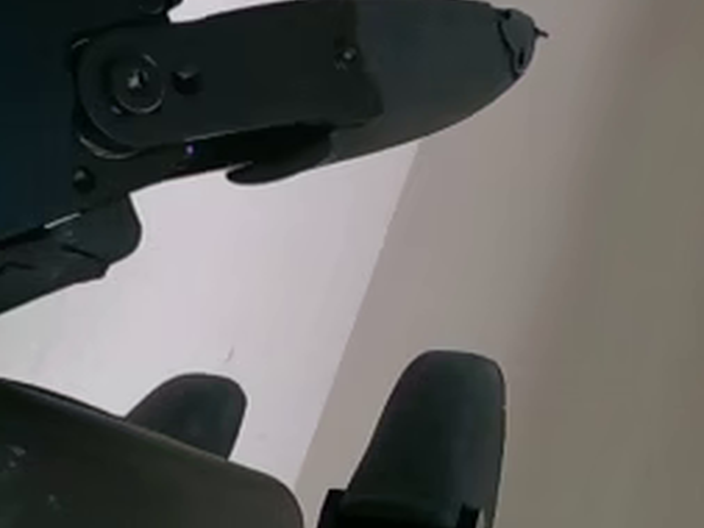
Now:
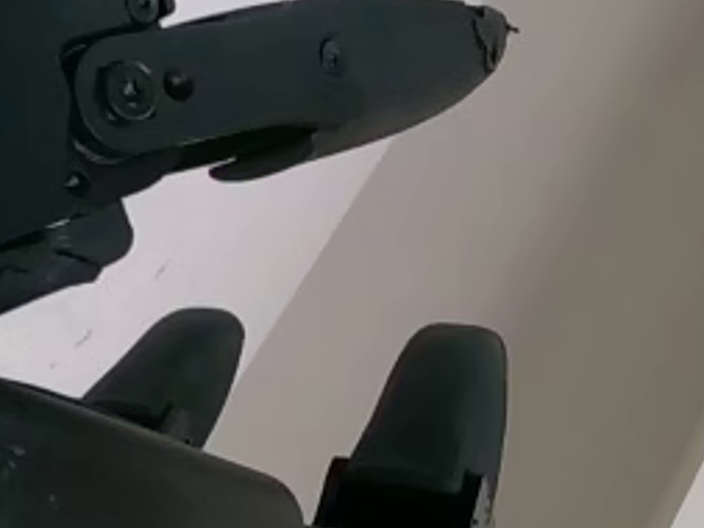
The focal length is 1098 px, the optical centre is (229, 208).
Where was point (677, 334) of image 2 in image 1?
out of view
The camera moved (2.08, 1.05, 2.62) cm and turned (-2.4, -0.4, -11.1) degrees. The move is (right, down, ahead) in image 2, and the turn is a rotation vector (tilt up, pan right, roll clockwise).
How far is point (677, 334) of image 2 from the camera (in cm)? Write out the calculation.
Match in image 1: out of view, so can't triangulate
Depth by eye ≈ 64.4 cm
